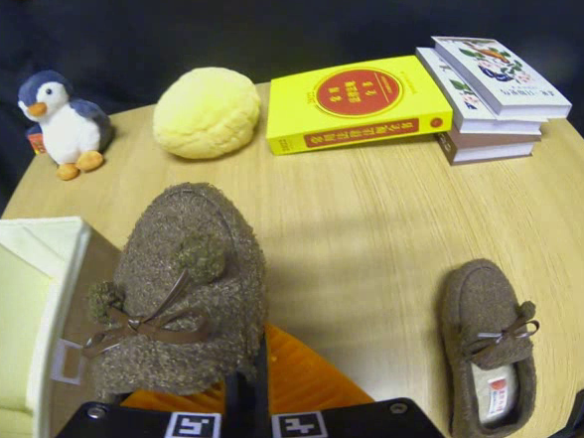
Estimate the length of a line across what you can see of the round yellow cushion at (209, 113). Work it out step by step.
Real span ≈ 16.1 cm
Endpoints: (152, 113), (260, 113)
Span in pixels = 260 - 152 = 108 px
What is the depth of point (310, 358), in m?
0.106
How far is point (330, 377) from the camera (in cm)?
9.1
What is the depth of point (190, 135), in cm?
44.7
